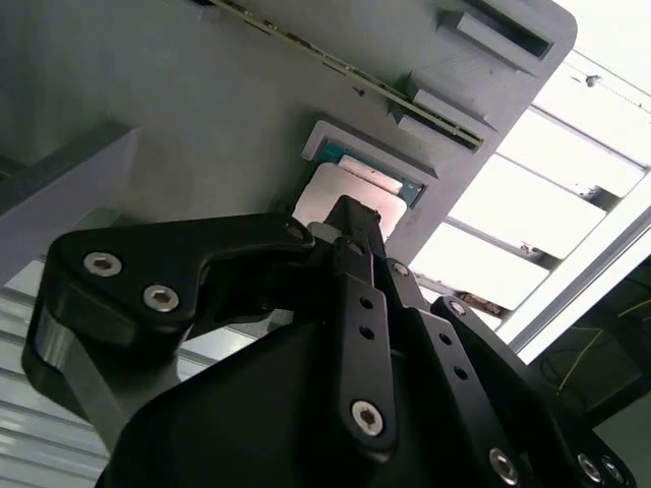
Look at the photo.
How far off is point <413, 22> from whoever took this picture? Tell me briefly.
Point <413, 22> lies at roughly 14.9 cm from the camera.
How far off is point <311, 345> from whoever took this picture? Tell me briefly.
Point <311, 345> has a depth from the camera of 8.6 cm.
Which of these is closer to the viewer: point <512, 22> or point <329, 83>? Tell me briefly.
Between point <512, 22> and point <329, 83>, the one that comes first in depth is point <512, 22>.
